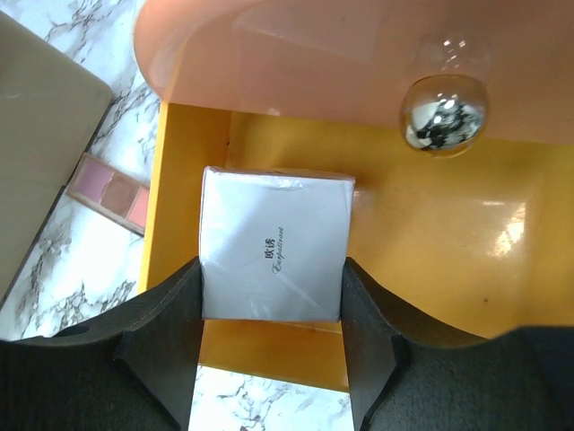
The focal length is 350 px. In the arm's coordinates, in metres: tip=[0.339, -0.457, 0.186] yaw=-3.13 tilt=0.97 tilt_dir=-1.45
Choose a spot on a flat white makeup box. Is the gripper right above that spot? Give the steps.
Flat white makeup box: pixel (273, 235)
Spot straight below the gripper: (274, 264)
Error right in the image ~ 0.004 m
Error up in the image ~ 0.011 m
Image right, in the arm's axes = (cos(yaw), sin(yaw)) = (cos(-3.13), sin(-3.13)) = (-1.000, -0.012)
Image up, in the arm's axes = (-sin(yaw), cos(yaw)) = (0.012, -1.000)
Move = error right * image right + error up * image up = 0.004 * (-1.000, -0.012) + 0.011 * (0.012, -1.000) = (-0.004, -0.011) m
Goal = tip + move = (0.339, -0.457) + (-0.004, -0.011) = (0.335, -0.468) m
Length of the move = sqrt((-0.004)**2 + (-0.011)**2) = 0.012 m
Lined up (within 0.02 m)? 0.012 < 0.02, so yes
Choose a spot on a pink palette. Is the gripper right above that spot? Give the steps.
Pink palette: pixel (112, 189)
Spot straight below the gripper: (274, 264)
Error right in the image ~ -0.192 m
Error up in the image ~ 0.064 m
Image right, in the arm's axes = (cos(yaw), sin(yaw)) = (cos(-3.13), sin(-3.13)) = (-1.000, -0.012)
Image up, in the arm's axes = (-sin(yaw), cos(yaw)) = (0.012, -1.000)
Move = error right * image right + error up * image up = -0.192 * (-1.000, -0.012) + 0.064 * (0.012, -1.000) = (0.193, -0.062) m
Goal = tip + move = (0.339, -0.457) + (0.193, -0.062) = (0.532, -0.519) m
Length of the move = sqrt(0.193**2 + (-0.062)**2) = 0.203 m
Lined up (within 0.02 m)? 0.203 >= 0.02, so no
